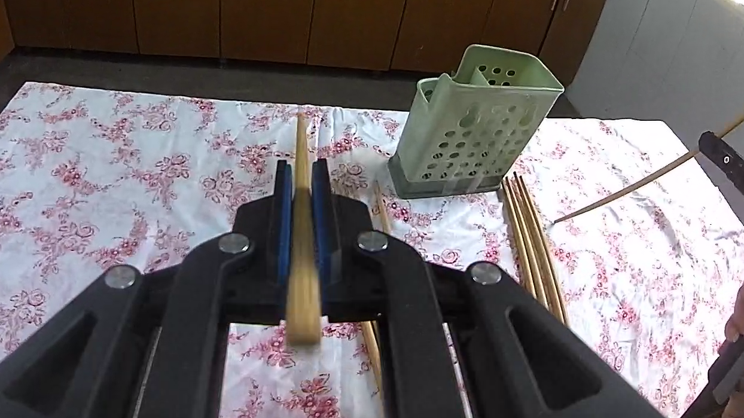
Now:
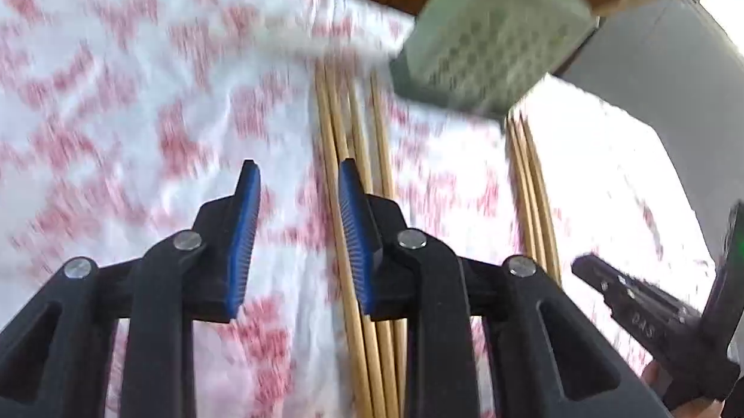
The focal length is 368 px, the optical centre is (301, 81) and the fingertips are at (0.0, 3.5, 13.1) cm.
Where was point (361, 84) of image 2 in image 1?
[366, 193]
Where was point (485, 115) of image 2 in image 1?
[480, 189]
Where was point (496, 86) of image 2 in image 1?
[483, 165]
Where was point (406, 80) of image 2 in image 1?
[403, 182]
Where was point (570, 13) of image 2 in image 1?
[534, 93]
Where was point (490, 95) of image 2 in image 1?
[480, 173]
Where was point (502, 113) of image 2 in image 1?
[496, 182]
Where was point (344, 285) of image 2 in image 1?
[372, 356]
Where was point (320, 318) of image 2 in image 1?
[357, 384]
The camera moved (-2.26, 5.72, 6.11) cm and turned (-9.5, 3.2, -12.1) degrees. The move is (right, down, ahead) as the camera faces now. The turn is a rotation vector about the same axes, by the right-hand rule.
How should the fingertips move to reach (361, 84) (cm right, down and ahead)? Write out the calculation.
Match in image 1: (366, 193)
Lens distortion: too large to triangulate
Depth ≈ 29.7 cm
Right of the camera = (x − centre x) × depth ÷ focal length = (361 − 301) × 29.7 ÷ 368 = 4.8 cm
Down from the camera = (y − centre y) × depth ÷ focal length = (84 − 81) × 29.7 ÷ 368 = 0.2 cm
Offset = (right, down, depth) − fingertips = (4.8, 0.2, 29.7) − (0.0, 3.5, 13.1) = (4.8, -3.3, 16.6) cm
Would closing now pinch that exact spot? no
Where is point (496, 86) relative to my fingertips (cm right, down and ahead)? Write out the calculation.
Match in image 1: (483, 165)
Lens distortion: large, but it has little effect on this depth
With the camera's turn undone = (483, 165) rotated by (9.5, -3.2, 12.1) degrees = (439, 134)
Shift in x = 439 − 496 = -57 px
Pixels from centre = 439 − 301 = 138 px
Depth = (focal length × move right − pixels from centre × move ahead) ÷ shift = (368 × (-2.26) − 138 × 6.11) ÷ (-57) = (-831.68 − 843.18) ÷ (-57) = -1674.86 ÷ (-57) = 29.4 cm
Right of the camera ≈ 17.3 cm
Down from the camera ≈ 0.4 cm
Offset = (right, down, depth) − fingertips = (17.3, 0.4, 29.4) − (0.0, 3.5, 13.1) = (17.3, -3.1, 16.3) cm
Would closing now pinch that exact spot? no
